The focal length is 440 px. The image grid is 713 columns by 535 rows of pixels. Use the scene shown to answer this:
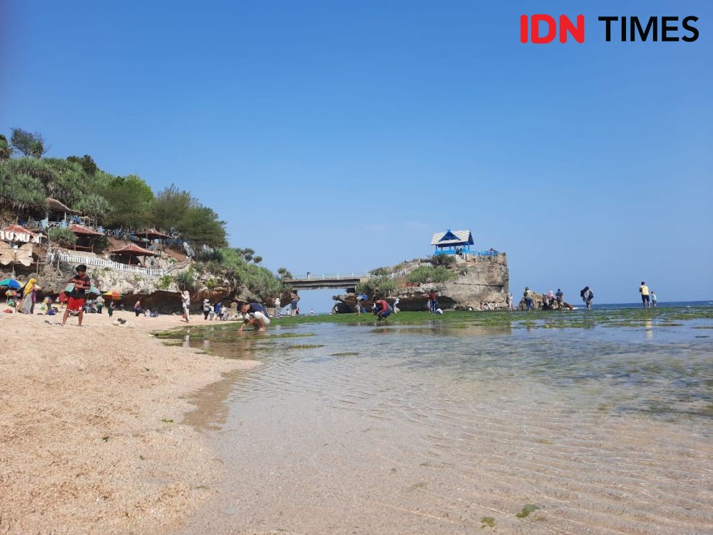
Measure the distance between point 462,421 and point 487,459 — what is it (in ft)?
4.07

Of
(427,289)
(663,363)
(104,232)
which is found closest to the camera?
(663,363)

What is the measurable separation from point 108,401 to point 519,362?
310 inches

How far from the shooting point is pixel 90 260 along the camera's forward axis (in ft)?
113

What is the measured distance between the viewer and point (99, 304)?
29703mm

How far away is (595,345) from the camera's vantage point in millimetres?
12289

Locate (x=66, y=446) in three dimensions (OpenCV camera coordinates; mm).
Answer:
(-2649, 1632, 3977)

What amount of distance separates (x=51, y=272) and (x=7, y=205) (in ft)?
54.1

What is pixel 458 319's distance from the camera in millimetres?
31469

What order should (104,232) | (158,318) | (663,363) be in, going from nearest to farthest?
(663,363) < (158,318) < (104,232)

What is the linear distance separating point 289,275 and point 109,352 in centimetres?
6323

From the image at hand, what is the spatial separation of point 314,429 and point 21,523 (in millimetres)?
2884

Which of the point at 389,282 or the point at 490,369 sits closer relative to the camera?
the point at 490,369

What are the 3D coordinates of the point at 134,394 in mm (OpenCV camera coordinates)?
(-3368, 1919, 6598)

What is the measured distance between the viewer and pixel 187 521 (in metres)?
2.83

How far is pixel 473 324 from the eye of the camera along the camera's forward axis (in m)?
24.2

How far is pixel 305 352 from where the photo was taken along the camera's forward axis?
42.8 feet

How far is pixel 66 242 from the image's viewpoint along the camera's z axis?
37.8 meters

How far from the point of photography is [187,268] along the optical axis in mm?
42906

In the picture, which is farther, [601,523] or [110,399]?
[110,399]

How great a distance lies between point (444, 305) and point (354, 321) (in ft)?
82.4

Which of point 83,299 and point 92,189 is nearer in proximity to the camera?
point 83,299

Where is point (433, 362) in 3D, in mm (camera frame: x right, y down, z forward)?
(1775, 2184, 9984)
